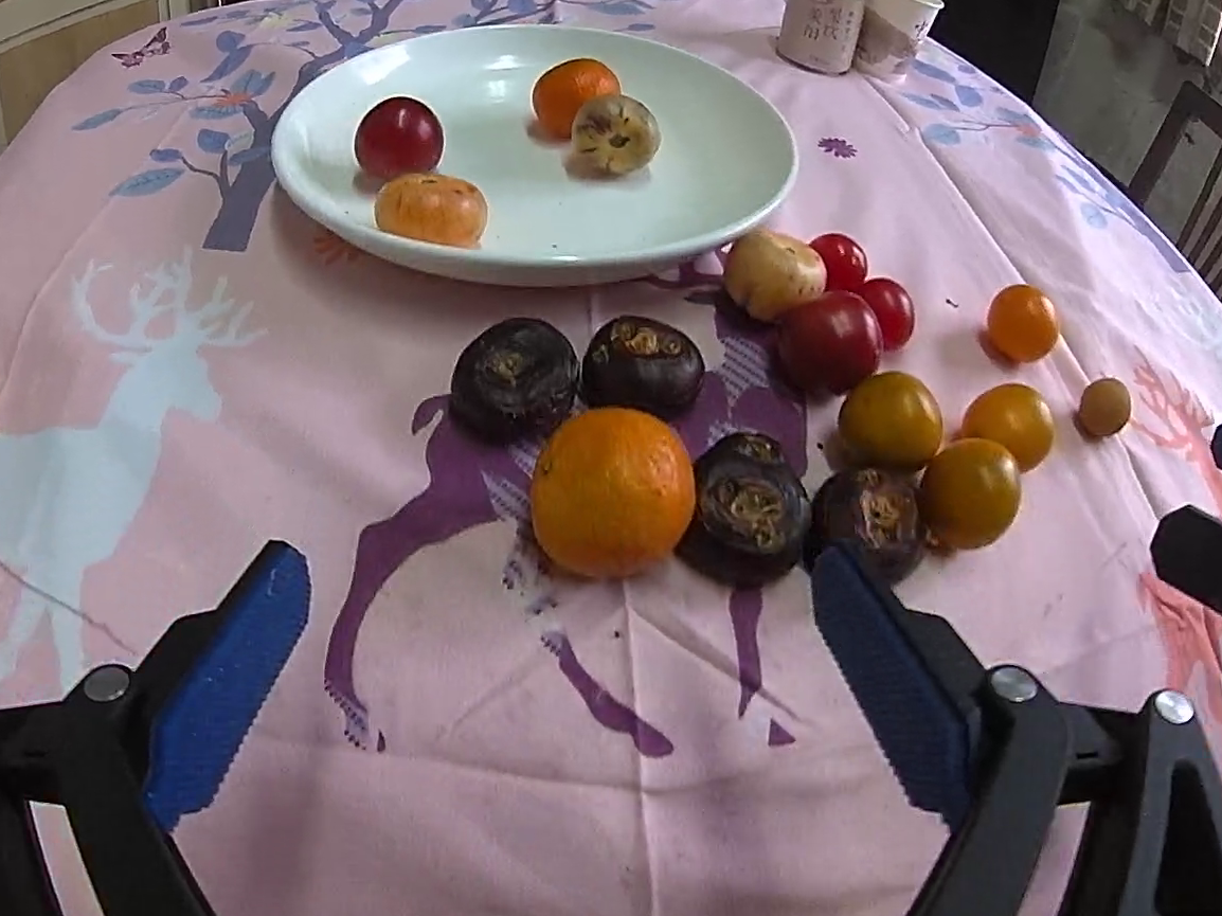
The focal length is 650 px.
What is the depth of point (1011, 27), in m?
1.09
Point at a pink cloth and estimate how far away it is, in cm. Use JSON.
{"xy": [630, 819], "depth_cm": 13.6}
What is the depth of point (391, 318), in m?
0.25
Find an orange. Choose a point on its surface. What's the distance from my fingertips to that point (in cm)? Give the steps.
Where the fingertips would meet: at (558, 541), depth ≈ 13.1 cm
Orange: at (612, 494), depth ≈ 15.7 cm
Ahead = object depth − fingertip depth = 15.7 − 13.1 = 2.6 cm
Right of the fingertips ≈ 1.3 cm
Down from the fingertips ≈ -0.5 cm
Distance = √(ahead² + right² + down²) = √(2.6² + 1.3² + (-0.5)²) = 2.9 cm
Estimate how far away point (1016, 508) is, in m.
0.17
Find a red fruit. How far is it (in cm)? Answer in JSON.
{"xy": [830, 336], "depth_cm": 21.6}
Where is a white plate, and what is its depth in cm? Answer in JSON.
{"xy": [724, 168], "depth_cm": 31.3}
